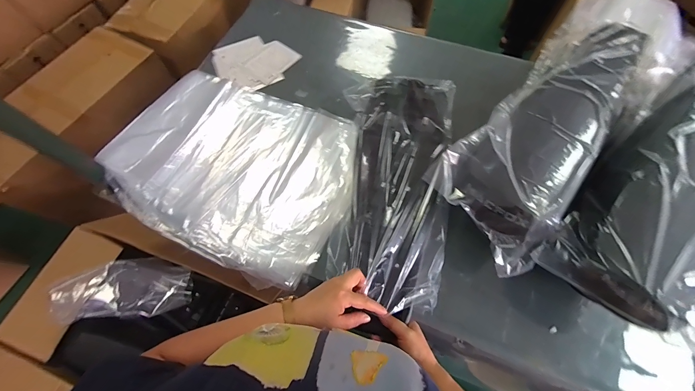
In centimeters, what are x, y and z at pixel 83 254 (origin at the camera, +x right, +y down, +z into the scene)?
(-81.2, 18.3, 90.6)

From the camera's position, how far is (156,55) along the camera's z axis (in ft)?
4.011

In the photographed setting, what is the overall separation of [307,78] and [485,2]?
1.820 m

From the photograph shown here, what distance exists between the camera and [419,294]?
0.508 meters

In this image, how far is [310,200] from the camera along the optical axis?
68.1cm

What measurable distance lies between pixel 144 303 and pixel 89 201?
3.646ft

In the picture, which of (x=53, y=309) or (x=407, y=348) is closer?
(x=407, y=348)

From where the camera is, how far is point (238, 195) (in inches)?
27.13

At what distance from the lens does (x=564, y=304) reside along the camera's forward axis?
67.6cm

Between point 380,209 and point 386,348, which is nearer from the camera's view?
point 386,348

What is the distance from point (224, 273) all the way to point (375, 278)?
27.43 inches

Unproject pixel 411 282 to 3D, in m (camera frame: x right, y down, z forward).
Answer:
(0.112, 0.153, 0.515)

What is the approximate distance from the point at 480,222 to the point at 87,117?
1.429 meters

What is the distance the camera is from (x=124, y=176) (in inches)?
27.08

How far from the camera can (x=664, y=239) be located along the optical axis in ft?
1.500

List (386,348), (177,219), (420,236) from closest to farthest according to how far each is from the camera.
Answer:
(386,348) < (420,236) < (177,219)

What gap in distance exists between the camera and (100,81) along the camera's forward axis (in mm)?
1195

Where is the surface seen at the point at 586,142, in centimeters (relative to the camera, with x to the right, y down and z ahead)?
(43.2, -9.6, 53.2)

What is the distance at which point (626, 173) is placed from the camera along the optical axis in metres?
0.529

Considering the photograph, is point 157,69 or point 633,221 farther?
point 157,69

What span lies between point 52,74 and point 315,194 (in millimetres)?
1257

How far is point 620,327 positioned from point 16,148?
6.972 ft

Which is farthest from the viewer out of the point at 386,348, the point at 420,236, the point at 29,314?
the point at 29,314
